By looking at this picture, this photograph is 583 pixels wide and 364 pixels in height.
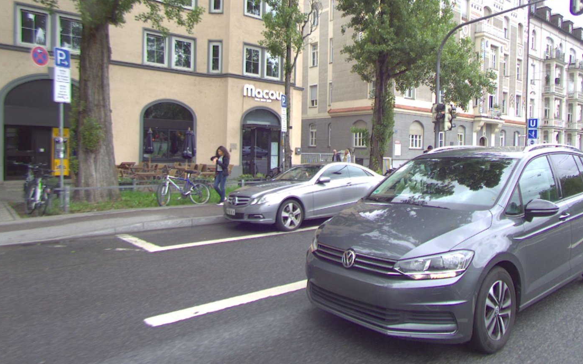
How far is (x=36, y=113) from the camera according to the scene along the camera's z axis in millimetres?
17105

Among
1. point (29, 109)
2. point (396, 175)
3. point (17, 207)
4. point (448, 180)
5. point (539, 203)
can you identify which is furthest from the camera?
point (29, 109)

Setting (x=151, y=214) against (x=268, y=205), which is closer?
(x=268, y=205)

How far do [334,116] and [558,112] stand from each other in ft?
106

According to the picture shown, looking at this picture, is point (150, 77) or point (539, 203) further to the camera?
point (150, 77)

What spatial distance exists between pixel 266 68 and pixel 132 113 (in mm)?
10322

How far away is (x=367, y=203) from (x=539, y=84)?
50.6m

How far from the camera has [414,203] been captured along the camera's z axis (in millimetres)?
4138

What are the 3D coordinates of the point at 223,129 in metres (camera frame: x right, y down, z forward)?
(-3.42, -2.59, 21.20)

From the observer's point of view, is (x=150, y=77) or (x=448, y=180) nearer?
(x=448, y=180)

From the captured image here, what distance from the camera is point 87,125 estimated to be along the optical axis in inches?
450

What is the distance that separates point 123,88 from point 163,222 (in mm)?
12123

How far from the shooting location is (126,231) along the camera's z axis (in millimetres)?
8503

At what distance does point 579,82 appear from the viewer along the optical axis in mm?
49977

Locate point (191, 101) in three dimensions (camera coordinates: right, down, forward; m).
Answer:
(-4.95, -3.90, 20.85)

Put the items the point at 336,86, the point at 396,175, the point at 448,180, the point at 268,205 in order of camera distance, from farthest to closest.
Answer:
the point at 336,86 → the point at 268,205 → the point at 448,180 → the point at 396,175

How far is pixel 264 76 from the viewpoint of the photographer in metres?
22.2

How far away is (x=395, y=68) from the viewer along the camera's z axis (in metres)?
18.7

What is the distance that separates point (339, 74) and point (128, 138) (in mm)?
20553

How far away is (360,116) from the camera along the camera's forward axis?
33.1 m

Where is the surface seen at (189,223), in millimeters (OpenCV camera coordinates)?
(-2196, 856, 9264)

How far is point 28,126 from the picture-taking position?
17.5 metres

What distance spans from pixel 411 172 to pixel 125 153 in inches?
665
